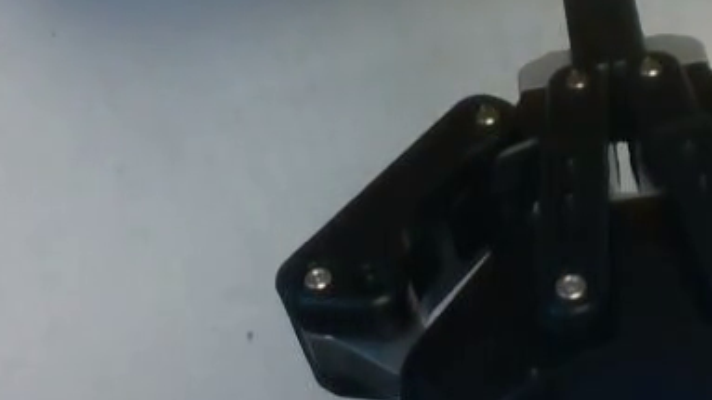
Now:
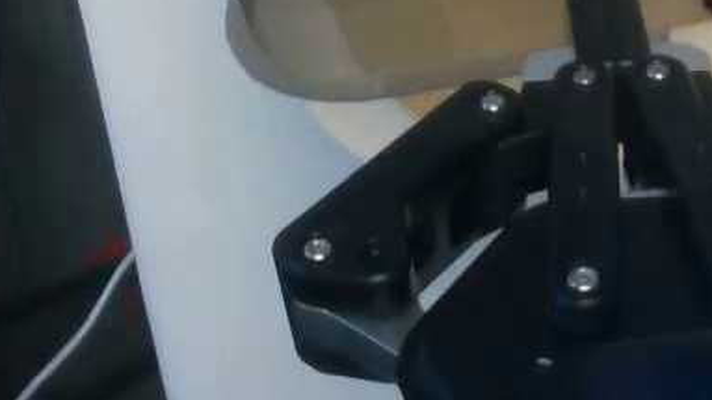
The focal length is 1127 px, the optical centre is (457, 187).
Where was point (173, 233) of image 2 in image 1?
out of view
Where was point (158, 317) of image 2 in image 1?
out of view
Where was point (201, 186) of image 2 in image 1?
out of view
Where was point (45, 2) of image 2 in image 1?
out of view
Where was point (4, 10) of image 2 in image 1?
out of view
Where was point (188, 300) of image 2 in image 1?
out of view
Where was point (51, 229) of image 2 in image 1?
out of view
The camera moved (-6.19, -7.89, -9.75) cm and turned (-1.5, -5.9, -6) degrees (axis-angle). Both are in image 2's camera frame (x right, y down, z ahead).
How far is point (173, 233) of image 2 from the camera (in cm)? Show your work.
In image 1: out of view, so can't triangulate
Depth by eye: about 57.9 cm
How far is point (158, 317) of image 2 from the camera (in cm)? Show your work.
In image 1: out of view, so can't triangulate
Depth by eye: about 59.2 cm
